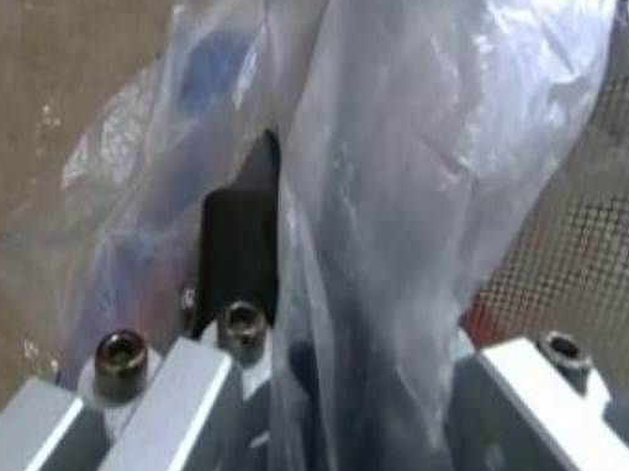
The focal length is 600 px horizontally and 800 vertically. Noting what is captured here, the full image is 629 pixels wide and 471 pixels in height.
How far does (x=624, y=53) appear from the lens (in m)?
0.185

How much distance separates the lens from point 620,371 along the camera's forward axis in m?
0.213

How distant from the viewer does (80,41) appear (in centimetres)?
69.7

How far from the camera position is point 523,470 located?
0.084 metres

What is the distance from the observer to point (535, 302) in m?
0.219
